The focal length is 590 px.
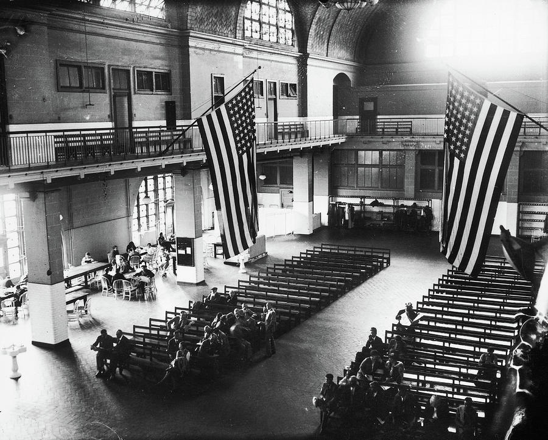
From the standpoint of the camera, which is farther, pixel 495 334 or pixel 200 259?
pixel 200 259

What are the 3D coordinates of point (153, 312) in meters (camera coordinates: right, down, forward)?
(-4.17, 3.20, 20.30)

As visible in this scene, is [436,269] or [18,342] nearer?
[18,342]

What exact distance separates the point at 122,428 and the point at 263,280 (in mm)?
11044

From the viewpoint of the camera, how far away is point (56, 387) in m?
14.4

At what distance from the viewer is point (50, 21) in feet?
59.6

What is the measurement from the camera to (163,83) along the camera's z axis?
23.5 meters

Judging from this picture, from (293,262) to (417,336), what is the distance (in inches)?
471

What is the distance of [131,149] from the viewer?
1936cm

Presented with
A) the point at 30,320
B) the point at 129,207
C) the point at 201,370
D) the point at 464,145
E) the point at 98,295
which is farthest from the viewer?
the point at 129,207

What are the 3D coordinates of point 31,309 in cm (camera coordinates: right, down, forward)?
(-717, 265, 1739)

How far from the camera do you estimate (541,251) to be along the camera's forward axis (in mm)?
5461

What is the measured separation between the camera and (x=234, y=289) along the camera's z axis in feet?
73.9

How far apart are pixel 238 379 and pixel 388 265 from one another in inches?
527

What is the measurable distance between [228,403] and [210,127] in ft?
20.7

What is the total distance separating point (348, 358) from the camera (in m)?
16.0

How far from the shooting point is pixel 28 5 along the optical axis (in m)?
16.9

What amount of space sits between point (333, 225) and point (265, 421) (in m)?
24.9

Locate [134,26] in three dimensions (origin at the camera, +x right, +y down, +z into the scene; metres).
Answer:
(-5.07, -7.05, 21.47)

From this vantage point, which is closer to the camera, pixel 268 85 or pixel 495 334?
pixel 495 334

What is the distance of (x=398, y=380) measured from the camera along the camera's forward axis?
12.5m

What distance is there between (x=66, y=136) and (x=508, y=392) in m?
13.2

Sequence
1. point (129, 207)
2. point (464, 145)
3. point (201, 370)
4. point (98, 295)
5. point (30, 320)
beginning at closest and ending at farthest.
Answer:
point (464, 145)
point (201, 370)
point (30, 320)
point (98, 295)
point (129, 207)
